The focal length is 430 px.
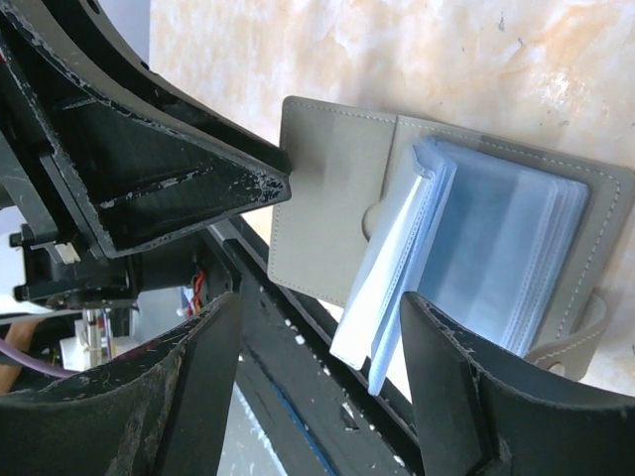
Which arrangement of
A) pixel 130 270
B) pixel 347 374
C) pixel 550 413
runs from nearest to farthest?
pixel 550 413 < pixel 347 374 < pixel 130 270

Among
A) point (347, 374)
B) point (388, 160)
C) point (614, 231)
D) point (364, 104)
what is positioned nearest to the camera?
point (614, 231)

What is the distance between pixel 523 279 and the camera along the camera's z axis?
0.468 feet

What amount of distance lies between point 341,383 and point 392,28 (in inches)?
8.16

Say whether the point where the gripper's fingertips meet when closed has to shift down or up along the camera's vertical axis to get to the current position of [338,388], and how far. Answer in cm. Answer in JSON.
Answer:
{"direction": "down", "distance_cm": 7.5}

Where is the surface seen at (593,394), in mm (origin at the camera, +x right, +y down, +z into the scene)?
(43, 24, 64)

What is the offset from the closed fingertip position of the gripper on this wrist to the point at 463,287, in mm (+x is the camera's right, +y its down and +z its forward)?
(51, -4, 3)

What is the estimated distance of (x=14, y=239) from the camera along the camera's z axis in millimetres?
361

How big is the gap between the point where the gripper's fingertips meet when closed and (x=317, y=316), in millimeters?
153

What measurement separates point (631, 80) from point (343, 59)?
14.8cm

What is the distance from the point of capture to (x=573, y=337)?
0.13m

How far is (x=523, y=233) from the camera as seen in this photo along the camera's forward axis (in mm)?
141

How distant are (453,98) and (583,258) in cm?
8.5

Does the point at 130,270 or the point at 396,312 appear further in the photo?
the point at 130,270

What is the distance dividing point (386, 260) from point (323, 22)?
0.17 m

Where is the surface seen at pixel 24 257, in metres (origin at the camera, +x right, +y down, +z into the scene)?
(-0.241, 0.016, 0.359)

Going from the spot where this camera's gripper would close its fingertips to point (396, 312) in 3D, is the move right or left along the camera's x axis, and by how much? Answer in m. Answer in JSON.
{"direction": "right", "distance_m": 0.027}

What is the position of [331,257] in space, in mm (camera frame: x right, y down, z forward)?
(7, 9, 209)

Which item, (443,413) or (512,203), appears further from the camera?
(512,203)

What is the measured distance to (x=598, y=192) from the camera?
13.5 cm

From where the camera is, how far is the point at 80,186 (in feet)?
0.55

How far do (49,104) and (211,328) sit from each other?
111 mm

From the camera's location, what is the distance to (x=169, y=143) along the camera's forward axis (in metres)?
0.18

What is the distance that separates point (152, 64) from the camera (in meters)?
0.56

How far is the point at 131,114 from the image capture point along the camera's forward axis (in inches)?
6.47

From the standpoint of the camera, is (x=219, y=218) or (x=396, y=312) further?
(x=219, y=218)
